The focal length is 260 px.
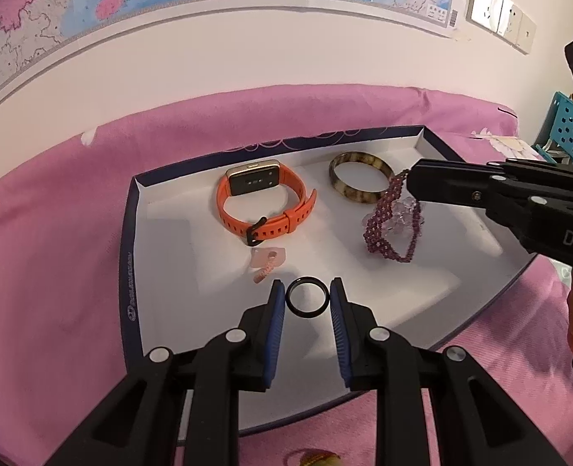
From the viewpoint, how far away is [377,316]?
145mm

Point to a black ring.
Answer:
(307,297)

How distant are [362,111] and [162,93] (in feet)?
0.785

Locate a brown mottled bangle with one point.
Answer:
[362,178]

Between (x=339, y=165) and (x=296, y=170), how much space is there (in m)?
0.044

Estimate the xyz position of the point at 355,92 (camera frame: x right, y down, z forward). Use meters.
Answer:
(0.082, -0.171, 0.270)

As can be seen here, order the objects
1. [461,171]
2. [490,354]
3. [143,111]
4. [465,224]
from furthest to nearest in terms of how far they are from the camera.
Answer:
[143,111]
[465,224]
[490,354]
[461,171]

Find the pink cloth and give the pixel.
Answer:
(55, 265)

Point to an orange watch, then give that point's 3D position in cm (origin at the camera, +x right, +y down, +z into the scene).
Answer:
[262, 203], at (-1.9, -2.3, 19.9)

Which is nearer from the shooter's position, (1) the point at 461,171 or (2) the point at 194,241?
(1) the point at 461,171

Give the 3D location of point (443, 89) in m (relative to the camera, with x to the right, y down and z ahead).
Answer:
(0.251, -0.232, 0.307)

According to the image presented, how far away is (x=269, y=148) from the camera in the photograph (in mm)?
206

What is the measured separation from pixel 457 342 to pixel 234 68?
315 millimetres

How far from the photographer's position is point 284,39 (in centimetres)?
21.4

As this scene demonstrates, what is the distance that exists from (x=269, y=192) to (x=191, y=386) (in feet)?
0.528

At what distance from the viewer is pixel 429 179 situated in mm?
112

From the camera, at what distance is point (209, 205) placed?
0.196 meters

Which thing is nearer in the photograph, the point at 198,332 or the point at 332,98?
the point at 198,332

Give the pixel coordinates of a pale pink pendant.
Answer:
(267, 263)

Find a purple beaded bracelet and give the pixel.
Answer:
[391, 224]

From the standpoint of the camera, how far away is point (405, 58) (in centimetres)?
25.7

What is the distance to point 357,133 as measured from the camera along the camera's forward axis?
8.75 inches

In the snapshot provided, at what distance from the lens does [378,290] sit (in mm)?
156
